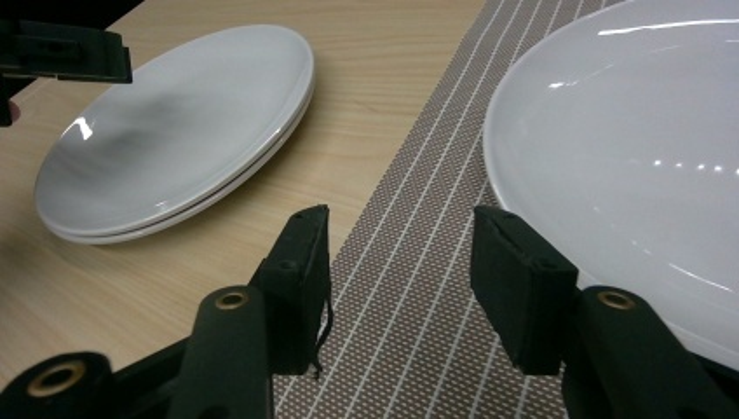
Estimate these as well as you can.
### how far is pixel [480, 152] from pixel [461, 46] in real life
Don't use digits.
Four inches.

### What depth does the camera see pixel [466, 44] at? Don't use digits.
Ten inches.

### Pick the nearer of pixel [203, 28] and pixel [56, 346].
Pixel [56, 346].

### From where this photo was taken, how far away is pixel [461, 46]? Don't use digits.
Ten inches.

